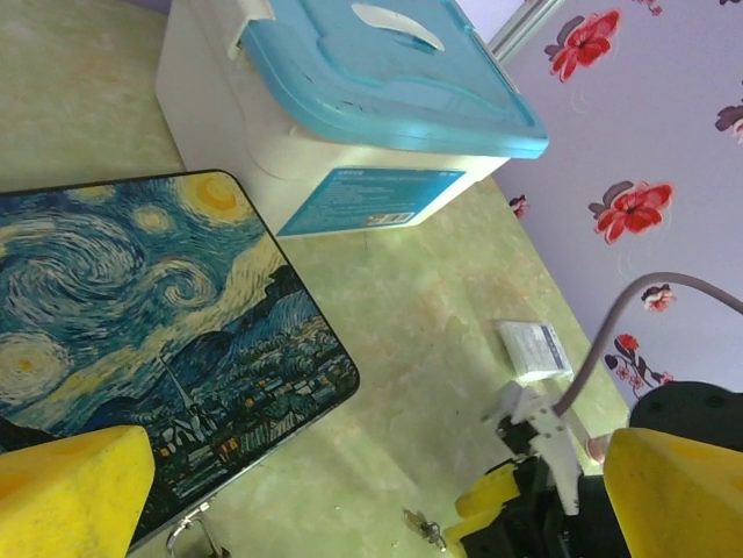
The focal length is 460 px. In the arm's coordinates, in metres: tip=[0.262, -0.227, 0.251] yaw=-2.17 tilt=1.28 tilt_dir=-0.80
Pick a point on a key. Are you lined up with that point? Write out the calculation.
Key: pixel (426, 531)
Where the gripper would land, going straight down: (169, 538)
Gap right in the picture ≈ 0.212 m
Gap up in the picture ≈ 0.043 m
Picture right, in the arm's axes = (cos(yaw), sin(yaw)) = (cos(-2.17), sin(-2.17)) = (-0.564, -0.826)
Picture up, in the arm's axes = (-sin(yaw), cos(yaw)) = (0.826, -0.564)
Move = gap right · picture right + gap up · picture up = 0.212 · (-0.564, -0.826) + 0.043 · (0.826, -0.564) = (-0.084, -0.199) m
Target = tip + move = (0.262, -0.227) + (-0.084, -0.199) = (0.178, -0.426) m
Length of the move = √((-0.084)² + (-0.199)²) = 0.216 m
Lined up (within 0.02 m)? 0.216 ≥ 0.02, so no
